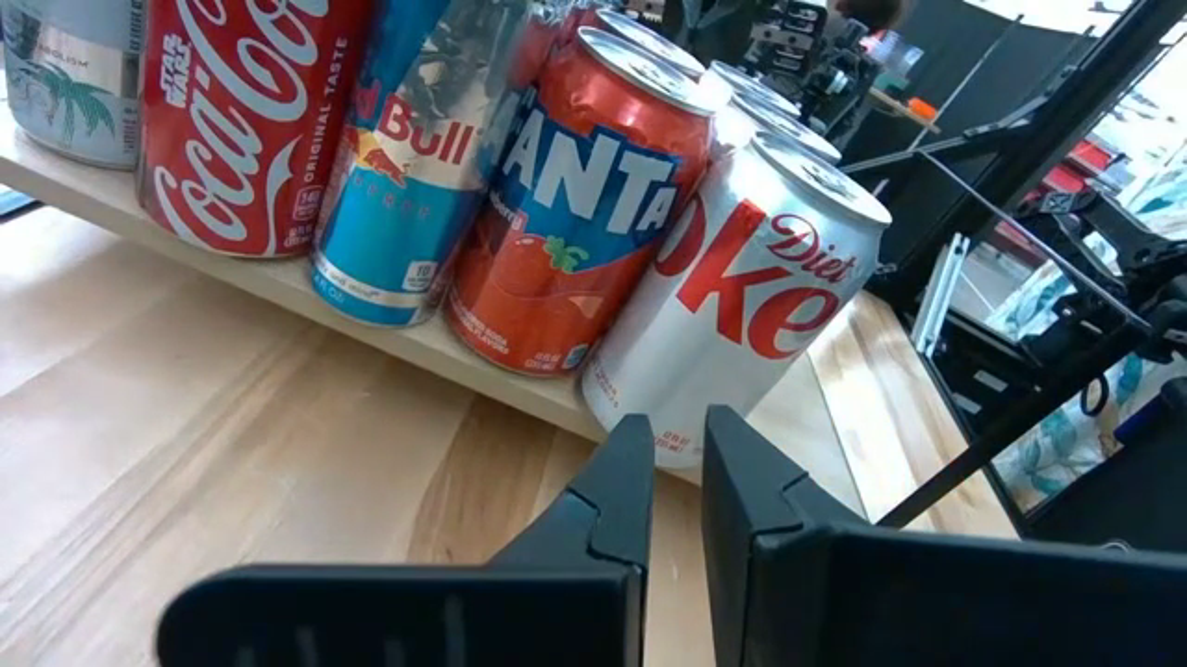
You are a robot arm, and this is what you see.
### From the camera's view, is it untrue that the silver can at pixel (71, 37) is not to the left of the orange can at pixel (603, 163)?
yes

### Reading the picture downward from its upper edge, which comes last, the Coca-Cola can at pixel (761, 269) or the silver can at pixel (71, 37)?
the Coca-Cola can

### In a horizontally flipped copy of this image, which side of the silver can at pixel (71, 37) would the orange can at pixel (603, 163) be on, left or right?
left

